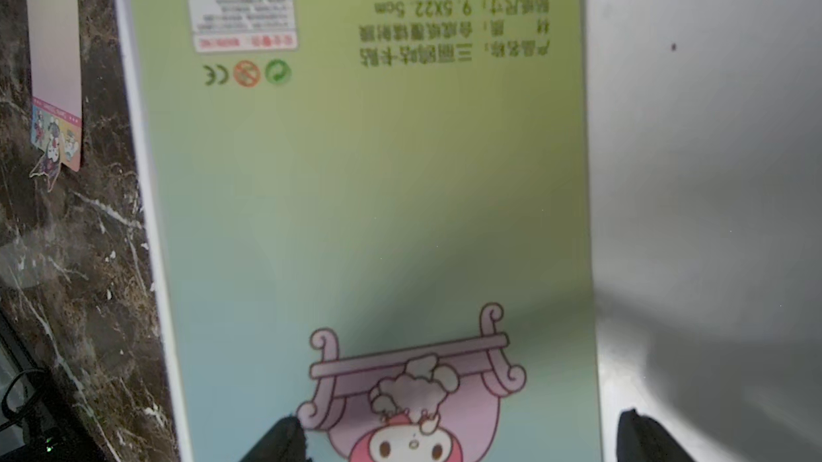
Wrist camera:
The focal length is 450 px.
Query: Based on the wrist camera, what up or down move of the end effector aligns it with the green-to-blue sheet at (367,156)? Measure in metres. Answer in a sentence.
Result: In the end effector's frame, the green-to-blue sheet at (367,156)'s up/down displacement from the approach line is 0.050 meters up.
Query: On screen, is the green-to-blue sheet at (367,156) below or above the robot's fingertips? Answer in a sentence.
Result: The green-to-blue sheet at (367,156) appears above the robot's fingertips in the image.
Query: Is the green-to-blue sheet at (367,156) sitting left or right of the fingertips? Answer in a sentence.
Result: Aligning the TCP with the green-to-blue sheet at (367,156) requires a shift to the left.
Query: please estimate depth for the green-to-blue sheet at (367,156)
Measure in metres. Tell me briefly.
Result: The depth of the green-to-blue sheet at (367,156) is 0.093 meters.
